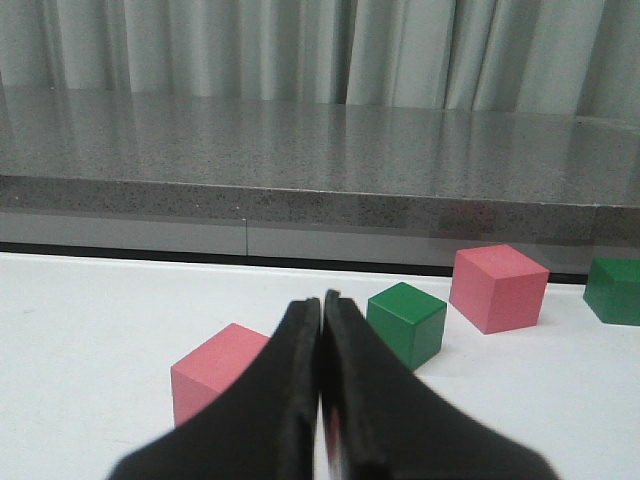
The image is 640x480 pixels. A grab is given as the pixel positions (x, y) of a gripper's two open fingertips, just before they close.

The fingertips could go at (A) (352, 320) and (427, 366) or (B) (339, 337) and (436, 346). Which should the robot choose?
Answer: A

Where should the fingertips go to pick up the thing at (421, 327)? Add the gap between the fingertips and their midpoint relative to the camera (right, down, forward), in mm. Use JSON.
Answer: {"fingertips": [[356, 325], [451, 332]], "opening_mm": 81, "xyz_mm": [72, 97, 428]}

